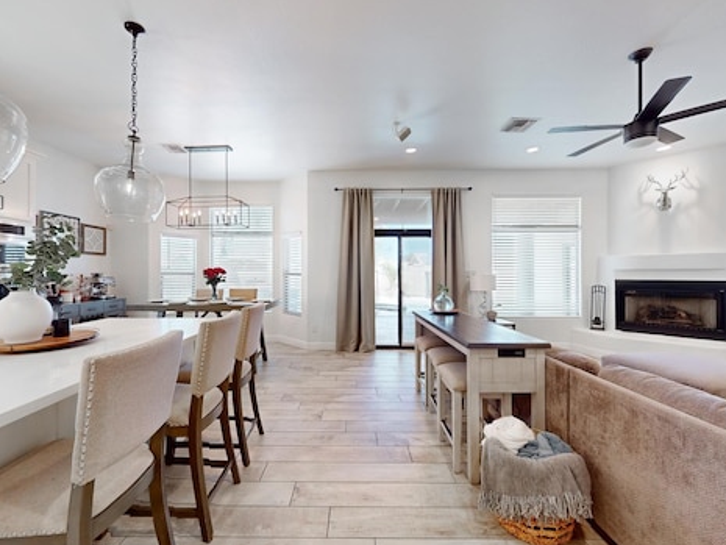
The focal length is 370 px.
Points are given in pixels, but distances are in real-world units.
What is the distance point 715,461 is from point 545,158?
4.77 metres

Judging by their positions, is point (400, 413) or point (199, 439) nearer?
point (199, 439)

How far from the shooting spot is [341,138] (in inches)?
169

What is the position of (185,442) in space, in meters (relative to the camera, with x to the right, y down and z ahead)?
(-1.21, 1.15, 2.46)

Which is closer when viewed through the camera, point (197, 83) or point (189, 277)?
point (197, 83)

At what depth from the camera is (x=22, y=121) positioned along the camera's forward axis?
5.07 ft

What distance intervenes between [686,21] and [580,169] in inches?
141

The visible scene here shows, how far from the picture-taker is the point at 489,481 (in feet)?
5.68

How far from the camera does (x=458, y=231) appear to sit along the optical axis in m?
5.61

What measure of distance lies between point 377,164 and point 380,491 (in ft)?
14.2

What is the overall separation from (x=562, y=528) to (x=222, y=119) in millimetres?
4084

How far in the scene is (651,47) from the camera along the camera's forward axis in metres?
2.64

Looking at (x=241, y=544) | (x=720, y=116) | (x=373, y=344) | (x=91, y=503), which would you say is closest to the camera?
(x=91, y=503)

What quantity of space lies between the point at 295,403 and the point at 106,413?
258 centimetres

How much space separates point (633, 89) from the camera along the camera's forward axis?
10.7ft

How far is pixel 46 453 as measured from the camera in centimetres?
130

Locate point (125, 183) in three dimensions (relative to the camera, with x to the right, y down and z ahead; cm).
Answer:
(-167, -62, 252)

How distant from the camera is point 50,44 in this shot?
2.42 metres

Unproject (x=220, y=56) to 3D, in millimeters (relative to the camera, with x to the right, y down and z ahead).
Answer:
(-1030, -1551, 2618)

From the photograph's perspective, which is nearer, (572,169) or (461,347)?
(461,347)

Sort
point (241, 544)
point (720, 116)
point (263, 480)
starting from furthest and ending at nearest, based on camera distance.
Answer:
point (720, 116) > point (263, 480) > point (241, 544)

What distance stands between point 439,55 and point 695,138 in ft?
12.6

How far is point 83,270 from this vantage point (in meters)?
4.97
